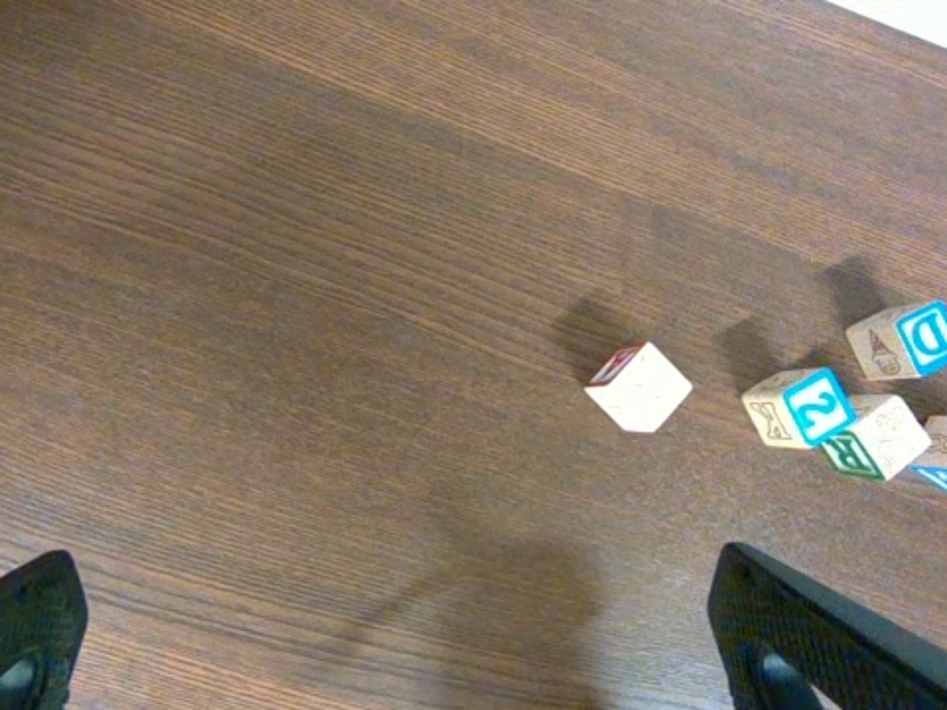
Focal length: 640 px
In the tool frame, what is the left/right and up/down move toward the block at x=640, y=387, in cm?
11.0 to the right, 7.0 down
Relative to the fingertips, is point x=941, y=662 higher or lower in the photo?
lower
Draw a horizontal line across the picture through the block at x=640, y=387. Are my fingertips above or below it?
below
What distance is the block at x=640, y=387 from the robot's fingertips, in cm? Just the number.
22.8
